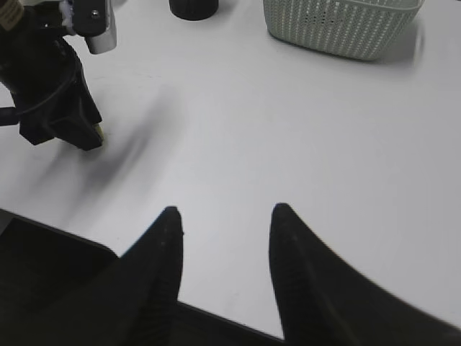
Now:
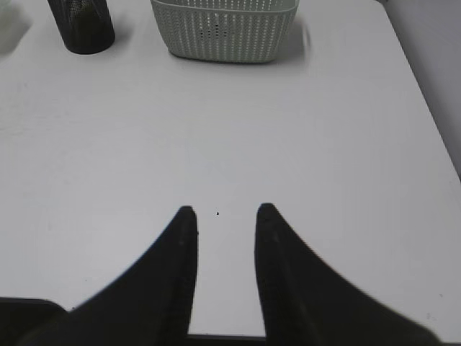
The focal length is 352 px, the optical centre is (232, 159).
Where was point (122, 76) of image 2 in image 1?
[217, 47]
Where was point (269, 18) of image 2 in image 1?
[384, 14]
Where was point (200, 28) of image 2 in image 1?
[306, 12]
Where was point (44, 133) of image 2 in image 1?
[135, 89]
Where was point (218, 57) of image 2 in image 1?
[317, 46]
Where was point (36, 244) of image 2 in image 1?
[108, 191]
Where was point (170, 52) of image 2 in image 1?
[268, 32]
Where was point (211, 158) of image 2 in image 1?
[285, 150]
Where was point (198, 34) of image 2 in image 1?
[303, 18]
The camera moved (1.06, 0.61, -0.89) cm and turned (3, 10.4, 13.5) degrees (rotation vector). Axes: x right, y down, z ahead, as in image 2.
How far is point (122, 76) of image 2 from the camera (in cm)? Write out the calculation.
In image 1: (217, 47)
Lens distortion: small
Corrected for the turn = (217, 47) rotated by (-3, -10.4, -13.5) degrees = (129, 78)
Disparity in x = 129 - 122 = 7 px, too small to triangulate
Estimated depth ~ 48.7 cm
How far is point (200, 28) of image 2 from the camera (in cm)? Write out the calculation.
In image 1: (306, 12)
Lens distortion: small
Corrected for the turn = (306, 12) rotated by (-3, -10.4, -13.5) degrees = (208, 29)
Disparity in x = 208 - 200 = 8 px, too small to triangulate
Estimated depth ~ 46.2 cm
